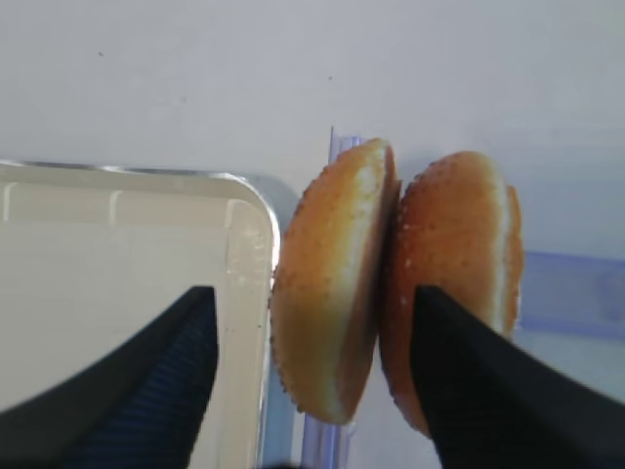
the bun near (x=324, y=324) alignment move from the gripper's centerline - 0.1 inches right, 0.1 inches down.
